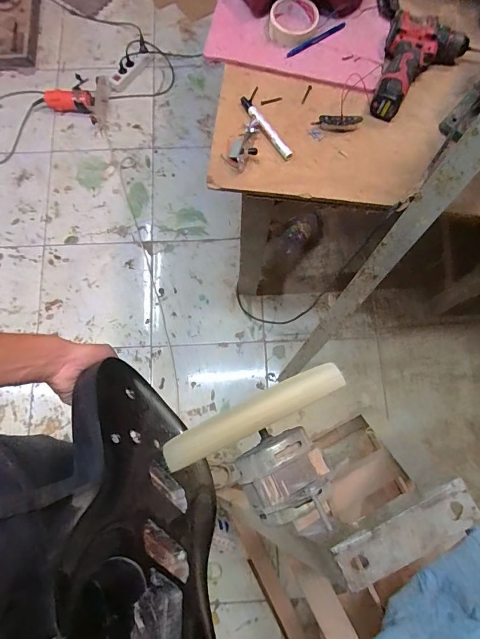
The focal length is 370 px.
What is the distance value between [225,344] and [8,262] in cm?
84.2

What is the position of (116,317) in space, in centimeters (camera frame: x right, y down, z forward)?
(-43.7, -0.5, 130.9)

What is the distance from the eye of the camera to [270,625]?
3.455 ft

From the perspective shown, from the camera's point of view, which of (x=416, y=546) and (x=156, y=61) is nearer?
(x=416, y=546)

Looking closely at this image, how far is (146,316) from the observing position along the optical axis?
1.32m

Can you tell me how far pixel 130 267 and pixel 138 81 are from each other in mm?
802

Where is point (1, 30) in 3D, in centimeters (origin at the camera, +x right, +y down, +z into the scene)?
(-96.7, -117.5, 154.1)

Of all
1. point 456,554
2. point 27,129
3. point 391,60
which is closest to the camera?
point 456,554

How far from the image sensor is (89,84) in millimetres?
1477

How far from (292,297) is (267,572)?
0.86 meters

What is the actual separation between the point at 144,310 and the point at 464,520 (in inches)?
44.73

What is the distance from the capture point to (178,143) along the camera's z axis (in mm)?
1477

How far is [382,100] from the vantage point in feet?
2.08

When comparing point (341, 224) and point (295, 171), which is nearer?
point (295, 171)

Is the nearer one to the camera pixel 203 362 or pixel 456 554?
pixel 456 554

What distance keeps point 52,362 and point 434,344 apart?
48.78 inches

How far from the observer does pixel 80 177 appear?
141.9 centimetres

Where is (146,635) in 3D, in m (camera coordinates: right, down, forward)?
(-0.086, 0.293, 0.333)

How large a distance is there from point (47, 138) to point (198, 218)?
0.67 m

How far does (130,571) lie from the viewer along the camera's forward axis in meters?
0.34

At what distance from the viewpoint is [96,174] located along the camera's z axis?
4.699ft

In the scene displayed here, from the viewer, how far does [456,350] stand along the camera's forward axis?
128.1 centimetres

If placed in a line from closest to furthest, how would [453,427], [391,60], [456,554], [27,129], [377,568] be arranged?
[377,568]
[456,554]
[391,60]
[453,427]
[27,129]
